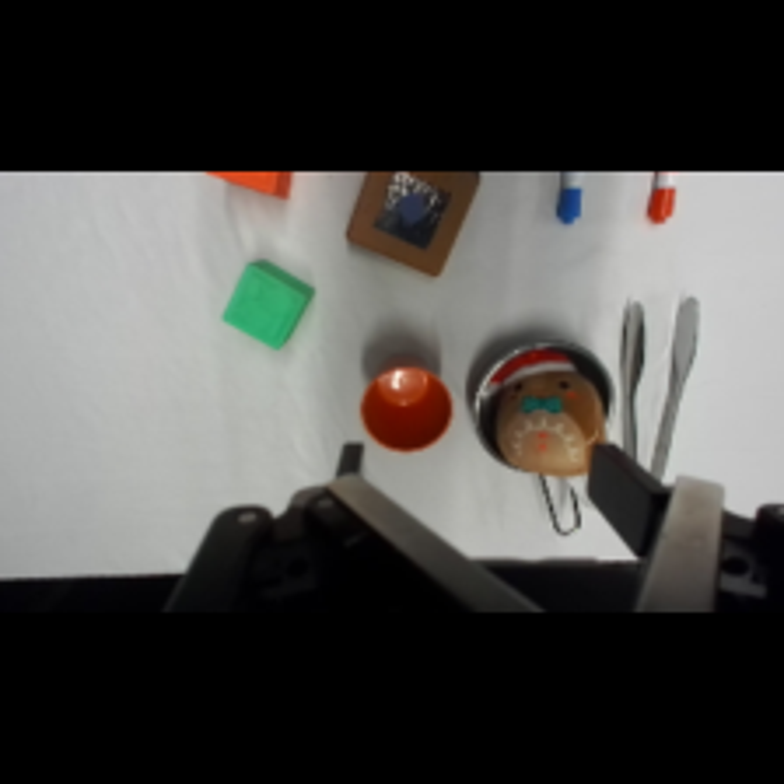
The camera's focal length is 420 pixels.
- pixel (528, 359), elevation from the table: 4 cm
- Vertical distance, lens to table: 43 cm
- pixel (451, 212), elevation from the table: 4 cm
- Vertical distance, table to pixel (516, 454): 7 cm
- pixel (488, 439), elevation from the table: 3 cm
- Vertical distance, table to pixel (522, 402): 6 cm
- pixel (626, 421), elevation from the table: 0 cm
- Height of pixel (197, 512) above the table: 0 cm
